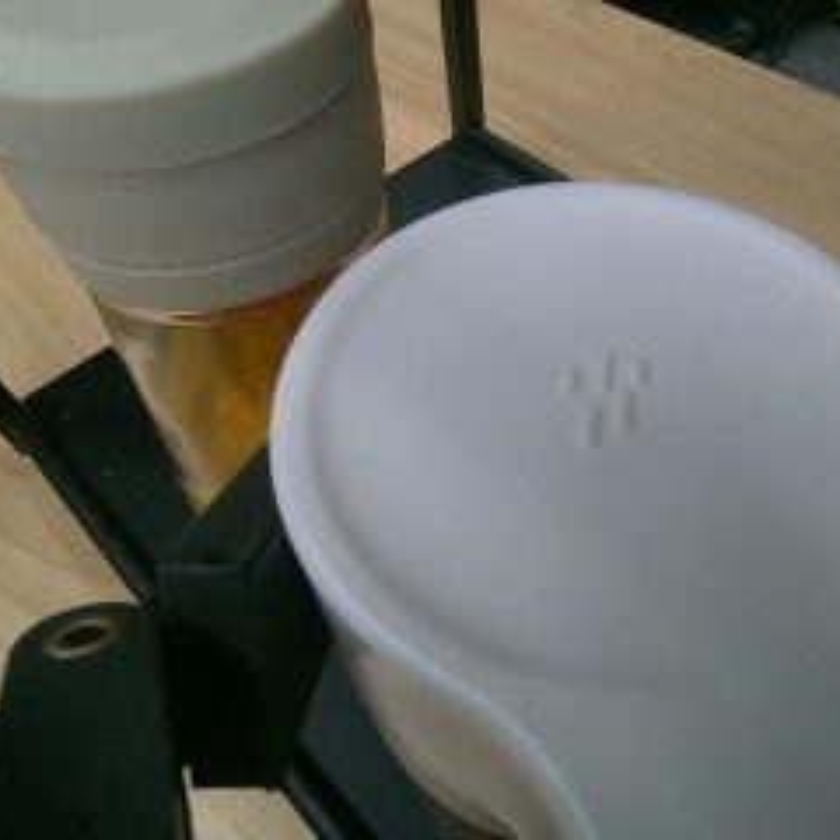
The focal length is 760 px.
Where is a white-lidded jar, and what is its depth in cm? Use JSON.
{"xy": [173, 117], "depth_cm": 8.7}
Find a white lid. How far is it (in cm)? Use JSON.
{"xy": [89, 82], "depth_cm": 8.5}
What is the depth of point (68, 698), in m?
0.06
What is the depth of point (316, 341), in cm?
6.0
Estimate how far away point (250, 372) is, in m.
0.13
